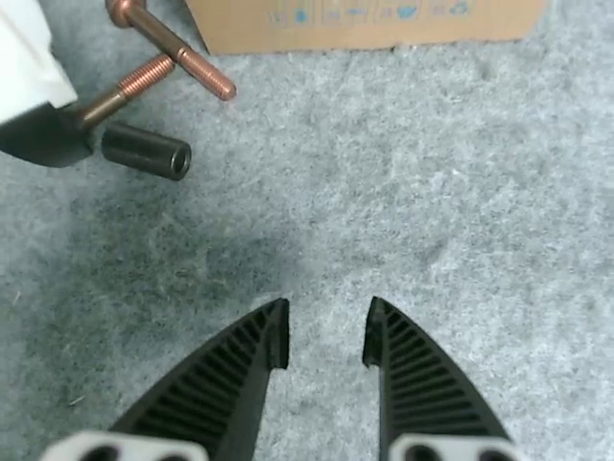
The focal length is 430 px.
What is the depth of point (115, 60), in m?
0.211
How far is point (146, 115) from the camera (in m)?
0.204
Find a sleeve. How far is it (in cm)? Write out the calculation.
Location: (147, 150)
Endpoints: (102, 137), (190, 164)
Apparent size = √((190 − 102)² + (164 − 137)²) = 92 px
True size ≈ 3.9 cm
Distance = focal length × true size / apparent size = 430 × 3.9 / 92 = 18.2 cm
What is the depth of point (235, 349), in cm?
10.7
